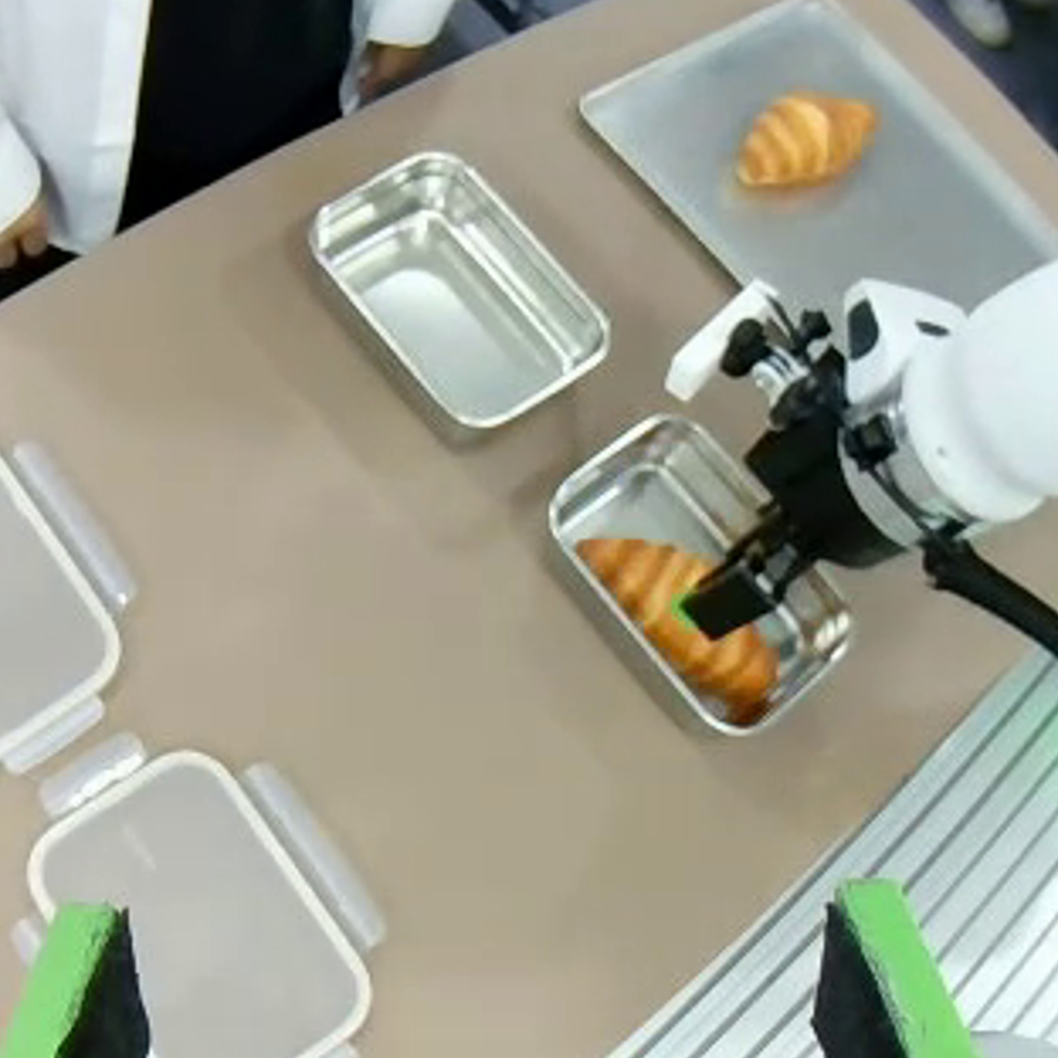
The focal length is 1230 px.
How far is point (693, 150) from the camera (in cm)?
89.4
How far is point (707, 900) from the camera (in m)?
0.71
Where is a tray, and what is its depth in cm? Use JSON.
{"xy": [449, 286], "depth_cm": 81.0}
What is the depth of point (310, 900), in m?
0.67
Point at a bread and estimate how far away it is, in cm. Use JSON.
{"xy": [808, 140], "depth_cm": 86.8}
